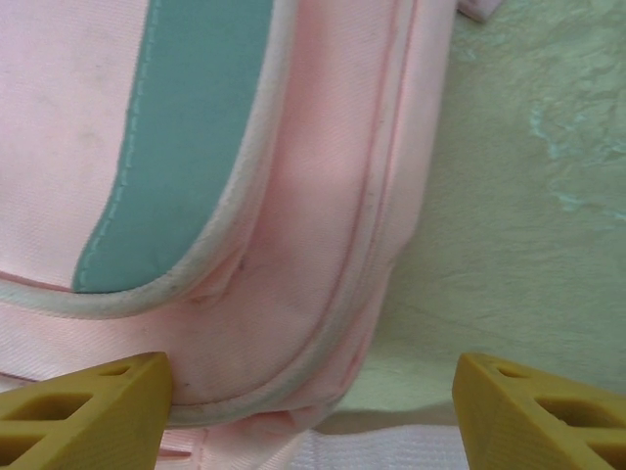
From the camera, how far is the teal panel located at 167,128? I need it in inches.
Approximately 3.3 in.

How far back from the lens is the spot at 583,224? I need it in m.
Approximately 0.126 m.

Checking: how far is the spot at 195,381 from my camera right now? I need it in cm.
Approximately 9.8 cm.

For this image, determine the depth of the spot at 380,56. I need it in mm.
Approximately 92 mm.

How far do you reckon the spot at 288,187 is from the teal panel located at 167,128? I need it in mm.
Approximately 30 mm.

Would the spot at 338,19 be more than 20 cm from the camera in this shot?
No.

